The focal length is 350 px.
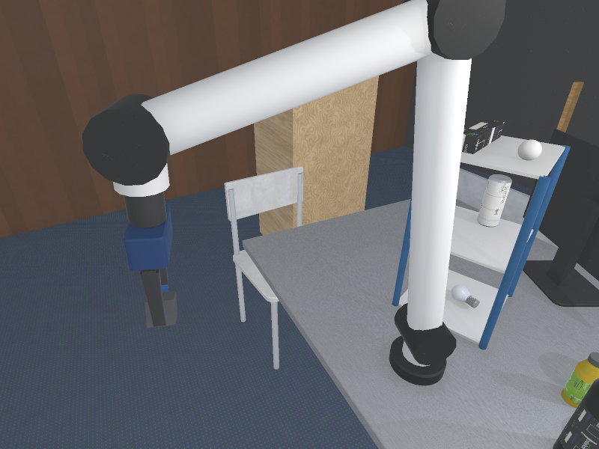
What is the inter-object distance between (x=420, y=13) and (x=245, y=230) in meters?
2.561

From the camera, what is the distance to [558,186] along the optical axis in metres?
1.118

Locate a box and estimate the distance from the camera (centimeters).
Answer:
(481, 135), 77.7 centimeters

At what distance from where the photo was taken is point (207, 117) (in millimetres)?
446

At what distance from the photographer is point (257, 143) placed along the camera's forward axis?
2498 millimetres

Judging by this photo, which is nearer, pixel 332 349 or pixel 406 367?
pixel 406 367

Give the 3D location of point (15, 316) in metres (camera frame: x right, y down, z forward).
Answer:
(-1.646, 0.531, 2.054)

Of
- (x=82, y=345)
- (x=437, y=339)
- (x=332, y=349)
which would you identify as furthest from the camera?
(x=82, y=345)

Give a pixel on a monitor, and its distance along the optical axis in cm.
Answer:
[571,227], 103.0 cm

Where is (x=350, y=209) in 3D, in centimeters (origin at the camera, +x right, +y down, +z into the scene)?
(34.2, -10.4, 239.8)

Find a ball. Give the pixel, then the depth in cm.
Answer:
(529, 150), 72.3 cm

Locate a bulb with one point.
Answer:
(463, 295)

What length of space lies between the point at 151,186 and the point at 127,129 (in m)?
0.087

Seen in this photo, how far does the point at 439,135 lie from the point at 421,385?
0.557m

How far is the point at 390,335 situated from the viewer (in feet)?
3.022

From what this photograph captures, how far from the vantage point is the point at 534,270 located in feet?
3.784

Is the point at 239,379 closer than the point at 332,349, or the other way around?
the point at 332,349

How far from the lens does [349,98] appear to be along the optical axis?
201.5 centimetres

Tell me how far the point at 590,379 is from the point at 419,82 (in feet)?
2.243

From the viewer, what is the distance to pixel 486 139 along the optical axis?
81.6cm

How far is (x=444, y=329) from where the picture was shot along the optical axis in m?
0.740
